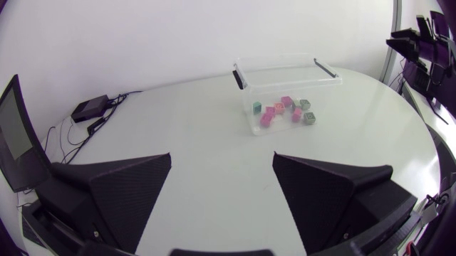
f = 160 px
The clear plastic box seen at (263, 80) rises 17.9 cm from the table.
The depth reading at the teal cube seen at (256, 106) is 38.1 cm.
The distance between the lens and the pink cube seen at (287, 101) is 37.5 cm.
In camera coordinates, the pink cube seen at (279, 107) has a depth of 39.0 cm.
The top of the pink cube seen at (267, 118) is 7.5 cm above the table.
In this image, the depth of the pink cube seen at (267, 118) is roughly 41.6 cm.
